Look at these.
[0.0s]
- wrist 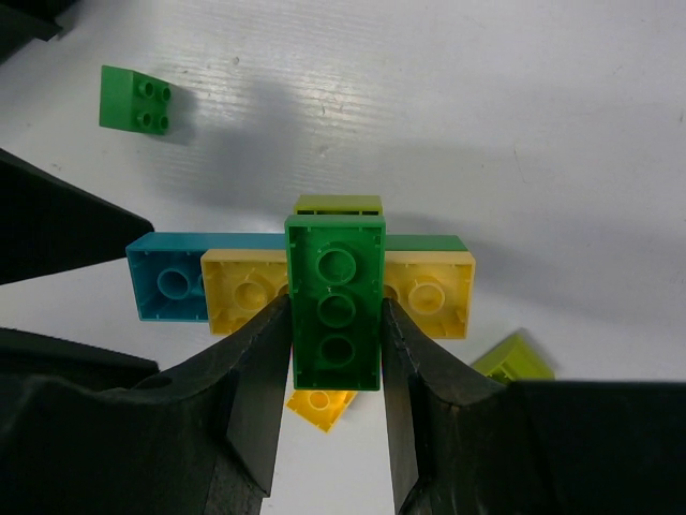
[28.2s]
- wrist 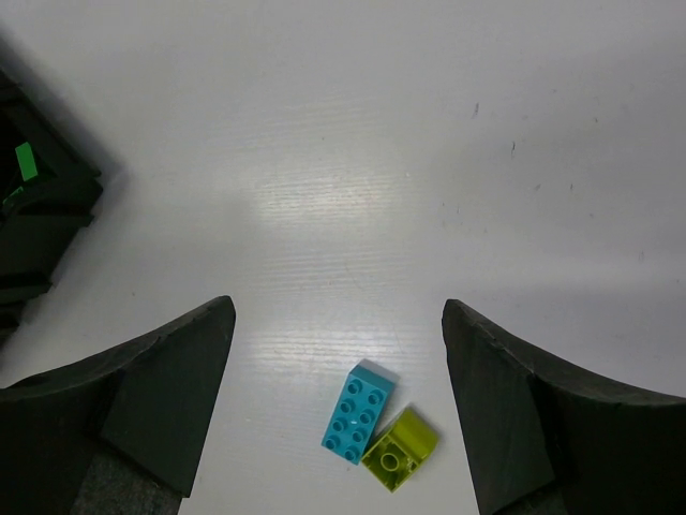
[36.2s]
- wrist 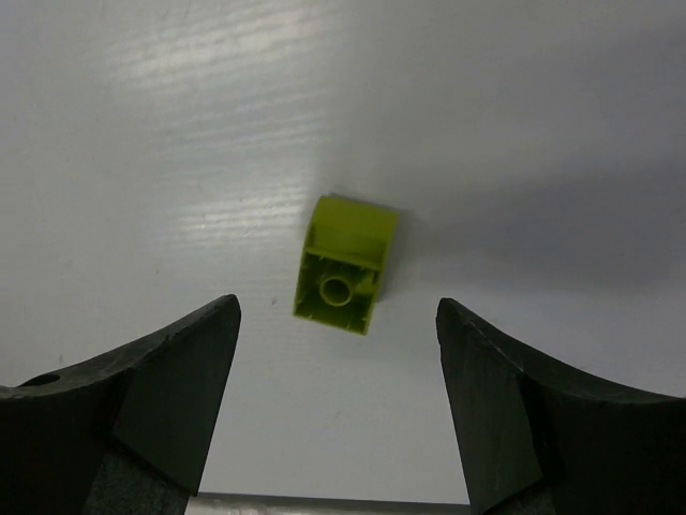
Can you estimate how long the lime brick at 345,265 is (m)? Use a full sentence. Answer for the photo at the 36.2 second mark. Taking its longest dimension, the lime brick at 345,265 measures about 0.051 meters.
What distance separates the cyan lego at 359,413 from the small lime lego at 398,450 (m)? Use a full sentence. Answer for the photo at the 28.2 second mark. The 3D distance between the cyan lego at 359,413 and the small lime lego at 398,450 comes to 0.038 meters.
